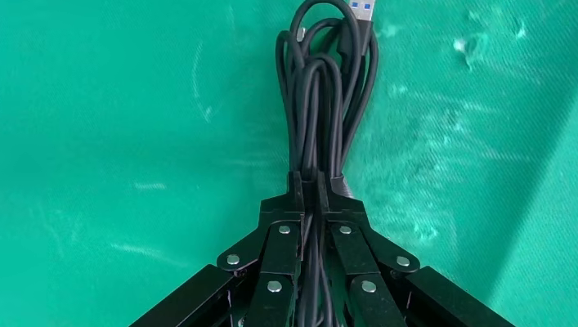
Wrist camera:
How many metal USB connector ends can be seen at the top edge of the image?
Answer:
One metal USB connector end can be seen there.
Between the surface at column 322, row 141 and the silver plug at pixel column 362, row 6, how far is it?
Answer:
6.7 cm
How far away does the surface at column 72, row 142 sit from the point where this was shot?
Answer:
21.4 cm
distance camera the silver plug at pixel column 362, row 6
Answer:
17.1 cm
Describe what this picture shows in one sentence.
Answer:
A black robot gripper is closed around a bundled dark cable above a wrinkled, shiny green surface.
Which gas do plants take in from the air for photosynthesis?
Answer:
Carbon dioxide
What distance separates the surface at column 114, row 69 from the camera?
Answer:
20.5 cm
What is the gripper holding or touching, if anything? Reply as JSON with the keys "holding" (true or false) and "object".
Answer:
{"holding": true, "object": "bundled dark cable"}
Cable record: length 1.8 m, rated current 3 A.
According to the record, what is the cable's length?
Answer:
1.8 m
